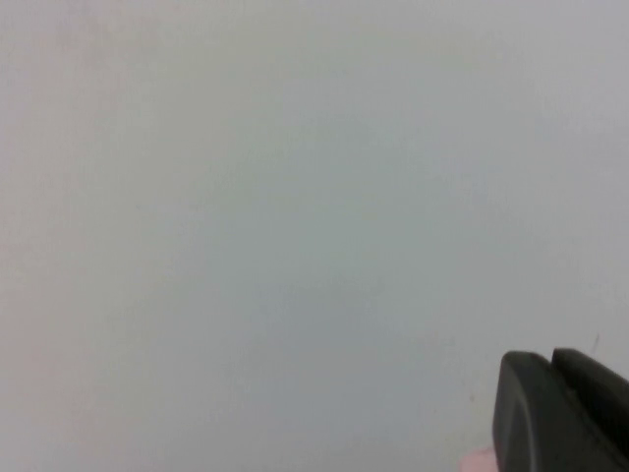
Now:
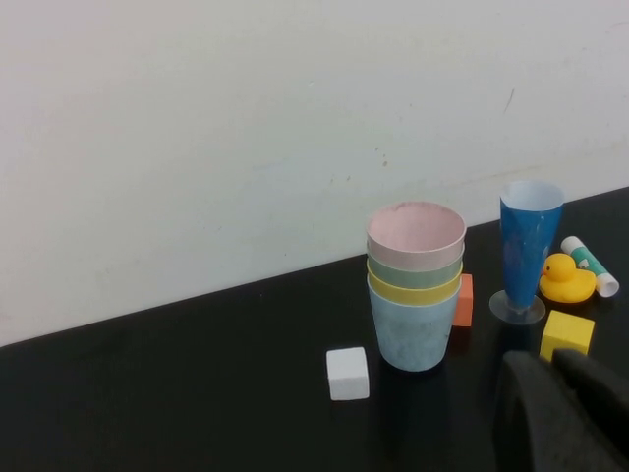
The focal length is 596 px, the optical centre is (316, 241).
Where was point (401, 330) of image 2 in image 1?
out of view
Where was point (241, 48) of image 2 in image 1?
[336, 286]
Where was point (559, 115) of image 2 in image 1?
out of view
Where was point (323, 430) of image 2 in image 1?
out of view
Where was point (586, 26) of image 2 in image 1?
out of view
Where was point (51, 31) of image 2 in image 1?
[179, 271]
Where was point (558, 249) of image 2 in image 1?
out of view
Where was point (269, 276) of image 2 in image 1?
out of view
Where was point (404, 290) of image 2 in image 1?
out of view
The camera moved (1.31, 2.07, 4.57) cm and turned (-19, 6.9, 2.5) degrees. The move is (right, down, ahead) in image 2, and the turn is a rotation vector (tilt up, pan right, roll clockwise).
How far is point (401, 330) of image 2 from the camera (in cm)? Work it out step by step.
In image 1: out of view, so can't triangulate
Depth ≈ 50.9 cm
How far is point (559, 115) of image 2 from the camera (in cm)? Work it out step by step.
In image 1: out of view, so can't triangulate
Depth ≈ 70.4 cm
